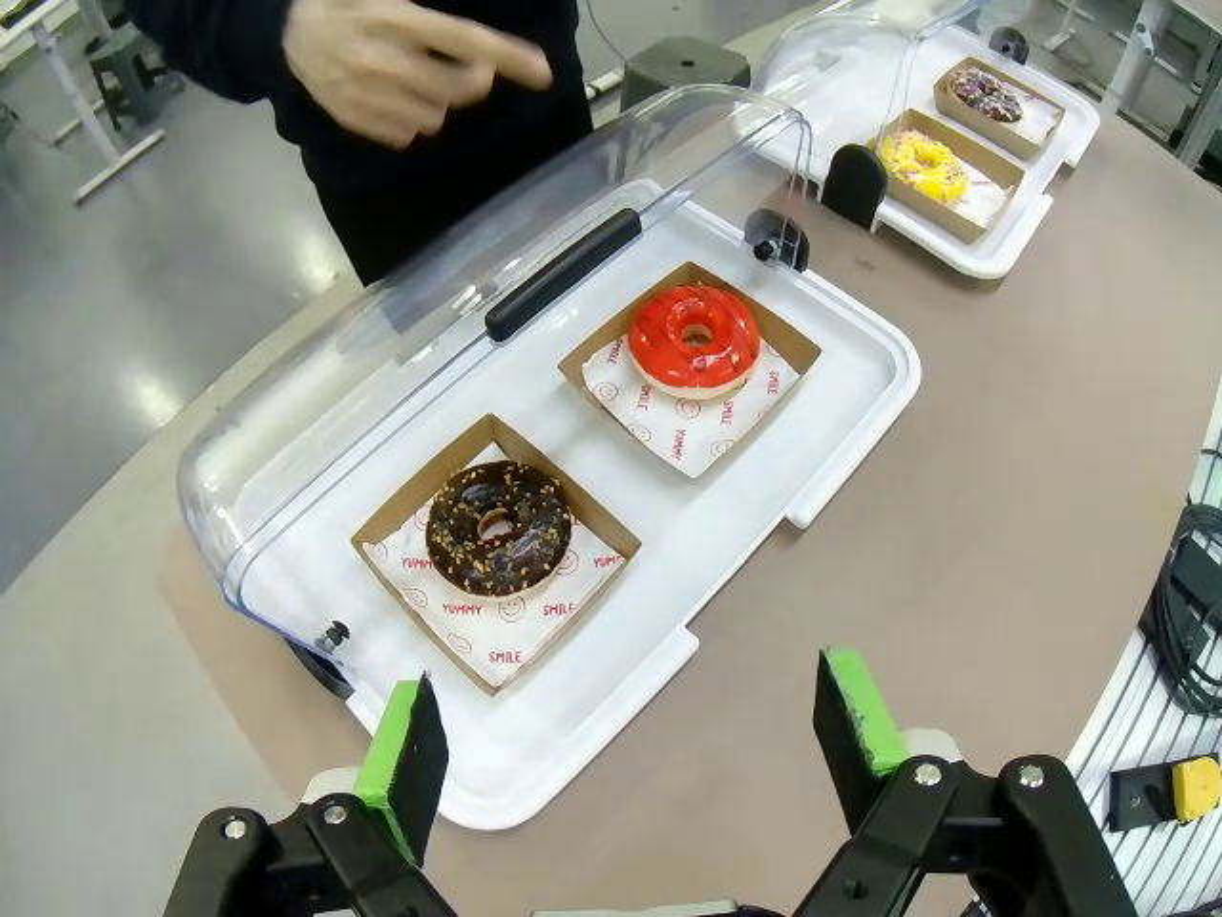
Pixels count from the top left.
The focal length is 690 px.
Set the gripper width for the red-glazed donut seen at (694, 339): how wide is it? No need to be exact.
roughly 92 mm

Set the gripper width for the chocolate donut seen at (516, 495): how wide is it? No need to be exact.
roughly 92 mm

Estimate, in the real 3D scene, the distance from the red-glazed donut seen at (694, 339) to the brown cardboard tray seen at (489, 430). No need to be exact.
roughly 168 mm

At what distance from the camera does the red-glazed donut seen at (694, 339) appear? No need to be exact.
roughly 510 mm

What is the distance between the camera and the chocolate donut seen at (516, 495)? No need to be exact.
roughly 436 mm

